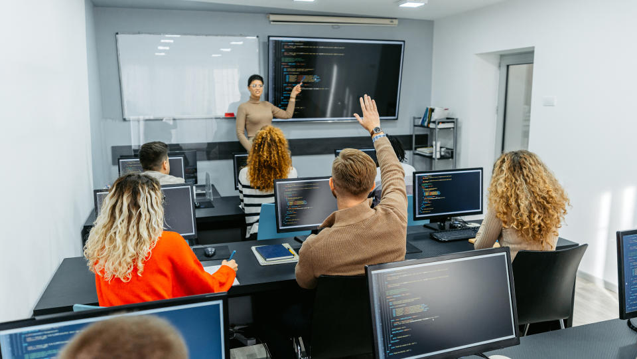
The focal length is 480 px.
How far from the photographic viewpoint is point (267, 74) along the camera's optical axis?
18.8ft

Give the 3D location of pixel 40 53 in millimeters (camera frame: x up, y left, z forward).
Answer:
(675, 1495, 2580)

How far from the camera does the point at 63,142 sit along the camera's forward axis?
3076 mm

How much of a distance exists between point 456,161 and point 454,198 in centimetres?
303

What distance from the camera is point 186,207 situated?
8.99 ft

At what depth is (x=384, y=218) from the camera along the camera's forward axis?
1813 millimetres

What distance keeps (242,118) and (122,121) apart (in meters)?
1.34

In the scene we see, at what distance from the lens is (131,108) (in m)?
5.38

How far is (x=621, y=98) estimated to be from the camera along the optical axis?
3.72m

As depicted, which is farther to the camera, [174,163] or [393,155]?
[174,163]

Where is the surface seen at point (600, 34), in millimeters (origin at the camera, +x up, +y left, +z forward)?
(1166, -2271, 3863)

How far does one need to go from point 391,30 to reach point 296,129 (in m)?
1.75

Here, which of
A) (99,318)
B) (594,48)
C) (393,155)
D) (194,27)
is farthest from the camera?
(194,27)

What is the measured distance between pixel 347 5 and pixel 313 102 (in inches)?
48.4

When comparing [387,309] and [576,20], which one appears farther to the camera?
[576,20]

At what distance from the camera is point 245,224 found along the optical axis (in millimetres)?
3764

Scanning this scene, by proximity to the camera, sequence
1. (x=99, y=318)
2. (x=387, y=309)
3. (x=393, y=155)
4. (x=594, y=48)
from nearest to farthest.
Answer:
(x=99, y=318)
(x=387, y=309)
(x=393, y=155)
(x=594, y=48)

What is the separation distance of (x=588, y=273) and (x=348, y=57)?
3.55 meters

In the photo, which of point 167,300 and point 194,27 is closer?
point 167,300

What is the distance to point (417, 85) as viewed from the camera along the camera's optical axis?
6410 mm

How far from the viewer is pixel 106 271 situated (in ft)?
5.44

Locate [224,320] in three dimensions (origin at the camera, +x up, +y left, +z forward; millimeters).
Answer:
(-338, 226, 1155)

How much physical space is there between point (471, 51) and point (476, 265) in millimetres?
4675
